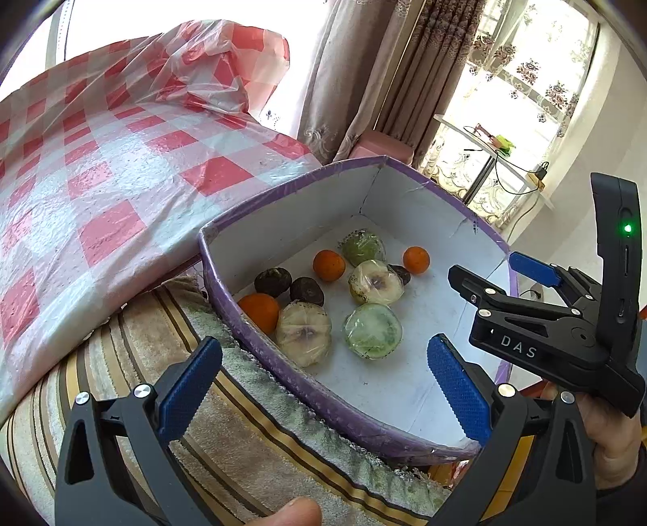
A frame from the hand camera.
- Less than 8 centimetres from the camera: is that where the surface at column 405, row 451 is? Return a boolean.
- false
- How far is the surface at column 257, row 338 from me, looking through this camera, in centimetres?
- about 12.5 centimetres
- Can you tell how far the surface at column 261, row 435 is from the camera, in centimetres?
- about 9.9 centimetres
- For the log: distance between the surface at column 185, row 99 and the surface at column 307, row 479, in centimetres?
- about 50.5 centimetres
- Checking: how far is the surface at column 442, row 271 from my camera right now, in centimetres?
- about 37.3 centimetres
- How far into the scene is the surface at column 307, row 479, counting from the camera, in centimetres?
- about 8.7 centimetres
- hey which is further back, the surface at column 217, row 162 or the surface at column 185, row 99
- the surface at column 185, row 99
